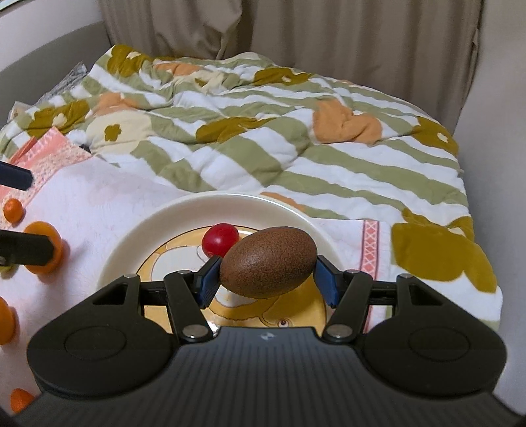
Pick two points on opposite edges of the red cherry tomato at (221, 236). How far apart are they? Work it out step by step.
Physical span ≈ 3.3 cm
Opposite edges: (205, 254), (232, 225)
Apparent span = √((232 - 205)² + (254 - 225)²) = 40 px
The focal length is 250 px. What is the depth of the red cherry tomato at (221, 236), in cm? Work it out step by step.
Depth = focal length · physical span / apparent span = 250 · 3.3 / 40 = 20.6 cm
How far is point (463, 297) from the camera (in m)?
0.250
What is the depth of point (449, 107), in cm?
83.9
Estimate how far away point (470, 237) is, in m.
0.354
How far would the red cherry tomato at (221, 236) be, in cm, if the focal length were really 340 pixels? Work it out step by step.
Depth = focal length · physical span / apparent span = 340 · 3.3 / 40 = 28.1 cm
